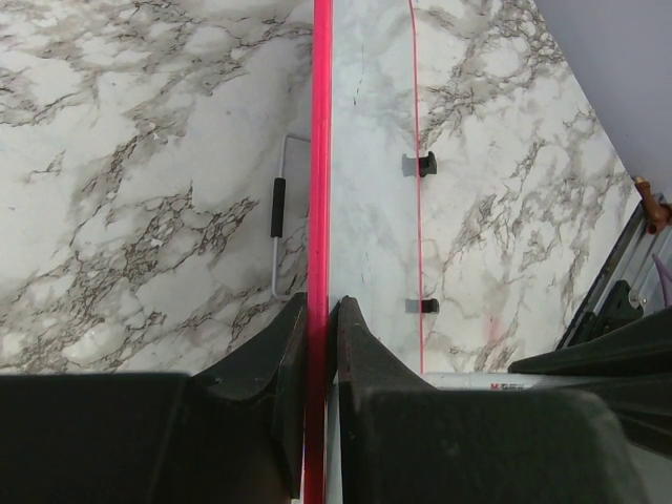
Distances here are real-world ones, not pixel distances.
The estimated distance from the spot at pixel (515,130) to the spot at pixel (307,145) is 31.5 centimetres.
The range from the camera to the spot at pixel (86,30) is 31.3 centimetres.
The camera sees the spot at pixel (515,130) at a depth of 54.8 centimetres.
